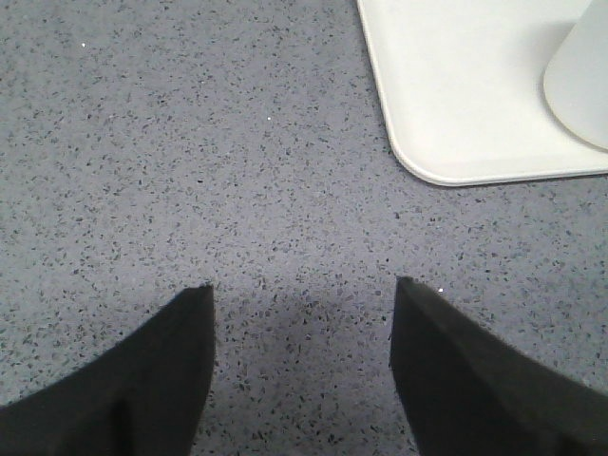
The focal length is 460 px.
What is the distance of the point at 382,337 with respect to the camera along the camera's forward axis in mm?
233

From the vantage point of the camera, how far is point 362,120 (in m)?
0.29

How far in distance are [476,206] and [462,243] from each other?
0.03m

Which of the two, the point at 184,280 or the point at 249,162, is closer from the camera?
the point at 184,280

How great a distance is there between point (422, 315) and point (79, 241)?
0.20m

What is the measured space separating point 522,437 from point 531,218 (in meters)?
0.23

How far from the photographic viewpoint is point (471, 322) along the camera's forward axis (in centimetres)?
9.4

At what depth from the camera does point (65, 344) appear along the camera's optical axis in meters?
0.22

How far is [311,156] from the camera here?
0.28 metres

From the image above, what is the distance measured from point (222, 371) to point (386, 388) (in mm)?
78

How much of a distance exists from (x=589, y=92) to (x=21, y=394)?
332 millimetres

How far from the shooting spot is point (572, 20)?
1.112ft

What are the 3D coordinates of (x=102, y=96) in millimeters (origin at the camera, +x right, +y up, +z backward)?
(-123, 67, -286)

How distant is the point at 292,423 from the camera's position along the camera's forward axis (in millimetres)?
214

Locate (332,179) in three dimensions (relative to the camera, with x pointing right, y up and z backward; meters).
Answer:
(0.016, 0.016, -0.270)

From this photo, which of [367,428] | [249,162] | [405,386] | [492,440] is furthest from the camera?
[249,162]

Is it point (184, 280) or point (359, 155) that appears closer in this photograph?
point (184, 280)

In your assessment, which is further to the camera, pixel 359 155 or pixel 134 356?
pixel 359 155

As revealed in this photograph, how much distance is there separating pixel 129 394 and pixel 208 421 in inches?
6.10

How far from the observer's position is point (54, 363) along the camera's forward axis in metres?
0.22

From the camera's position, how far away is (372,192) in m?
0.27

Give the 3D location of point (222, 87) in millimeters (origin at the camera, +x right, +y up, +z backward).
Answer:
(-52, 75, -295)

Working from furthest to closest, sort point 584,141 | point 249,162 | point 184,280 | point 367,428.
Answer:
point 584,141, point 249,162, point 184,280, point 367,428
